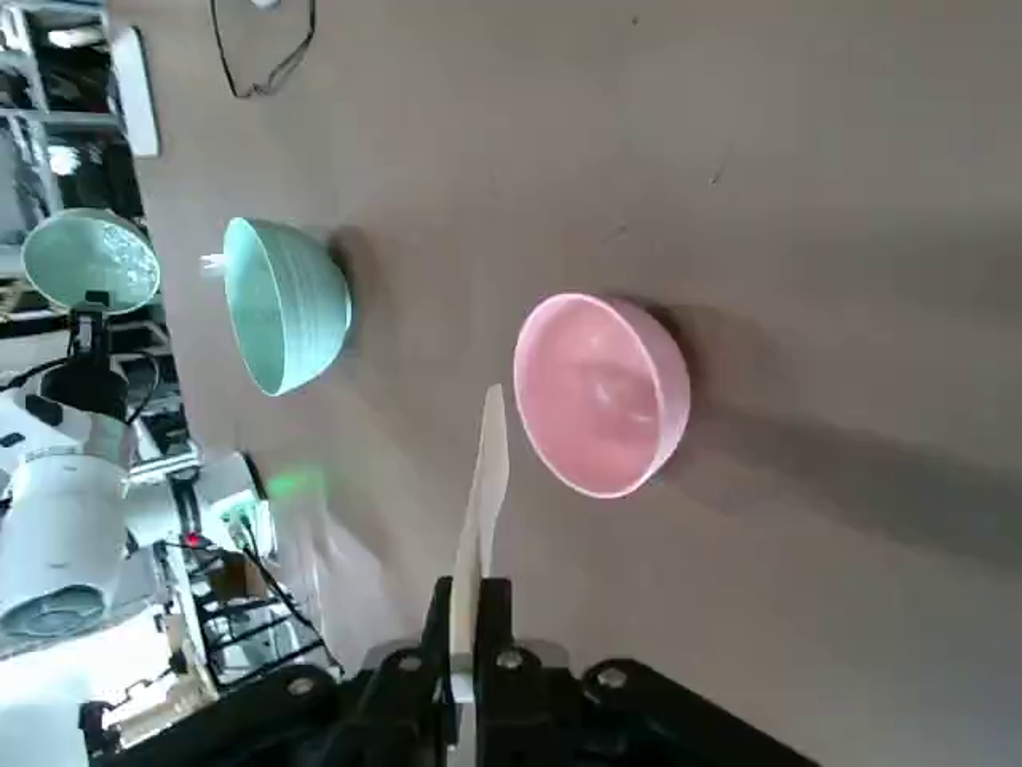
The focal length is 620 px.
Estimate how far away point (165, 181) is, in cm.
132.2
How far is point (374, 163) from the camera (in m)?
0.597
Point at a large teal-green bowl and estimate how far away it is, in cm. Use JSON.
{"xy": [289, 296], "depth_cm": 60.6}
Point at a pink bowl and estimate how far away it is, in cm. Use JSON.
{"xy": [601, 374], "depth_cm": 40.1}
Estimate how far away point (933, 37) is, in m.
0.237
